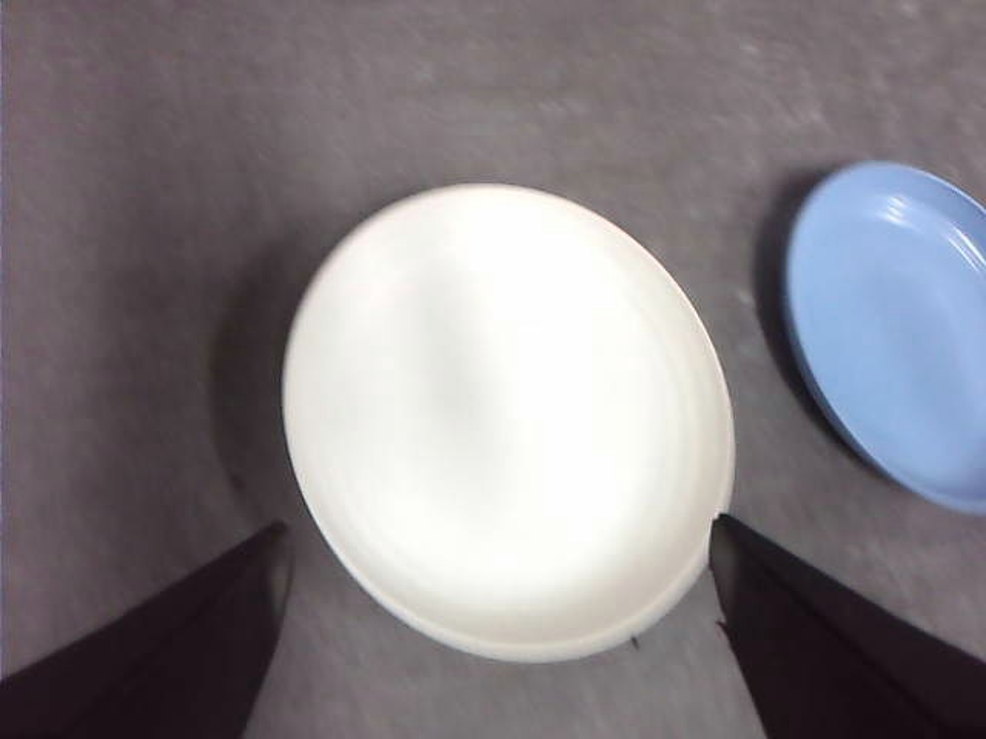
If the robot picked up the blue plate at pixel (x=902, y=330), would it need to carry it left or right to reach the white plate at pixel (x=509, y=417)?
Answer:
left
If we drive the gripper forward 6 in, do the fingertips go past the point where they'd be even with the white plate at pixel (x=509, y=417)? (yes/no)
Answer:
No.
